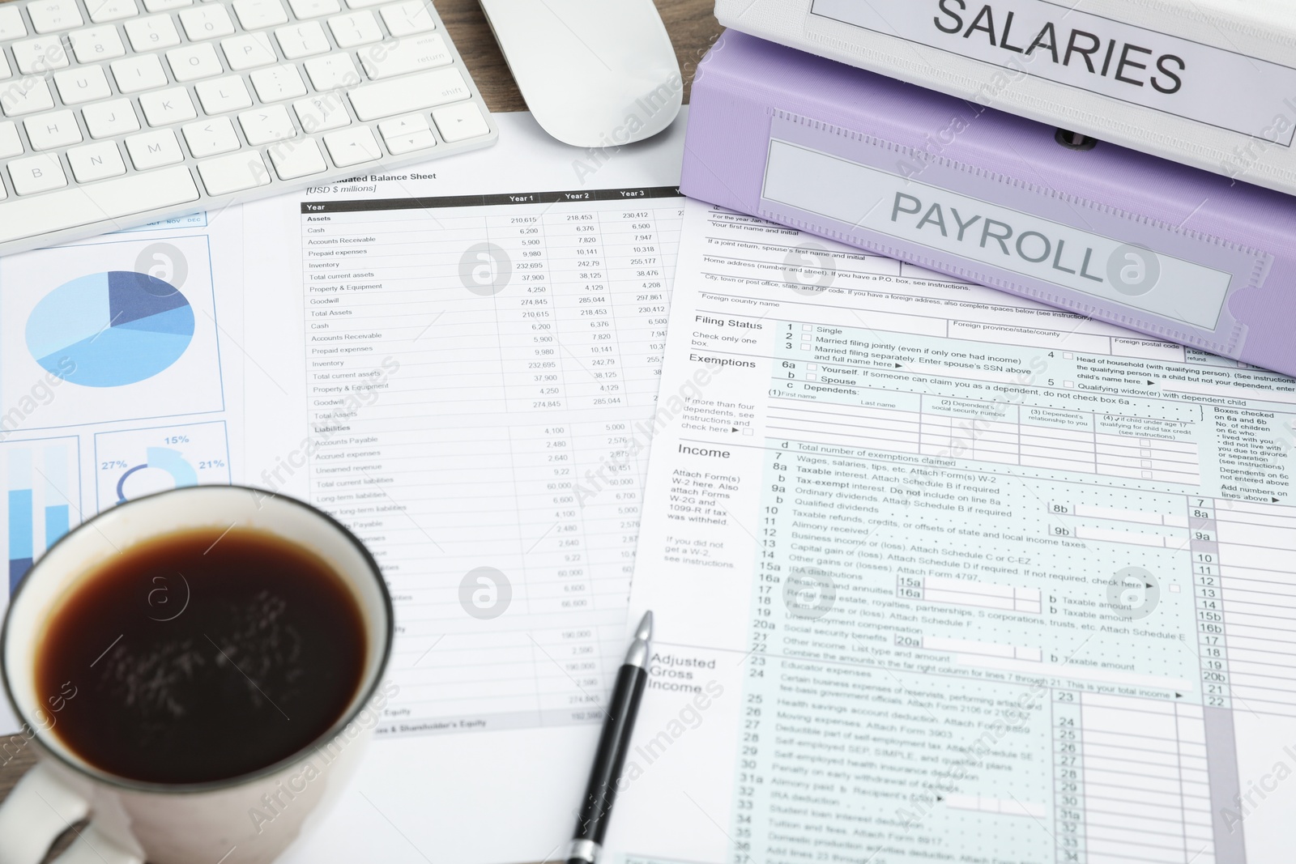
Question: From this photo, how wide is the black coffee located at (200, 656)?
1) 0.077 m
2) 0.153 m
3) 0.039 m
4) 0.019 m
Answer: 1

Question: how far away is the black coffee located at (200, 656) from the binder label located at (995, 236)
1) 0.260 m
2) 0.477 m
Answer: 1

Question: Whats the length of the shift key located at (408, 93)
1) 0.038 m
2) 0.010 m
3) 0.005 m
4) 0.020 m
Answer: 1

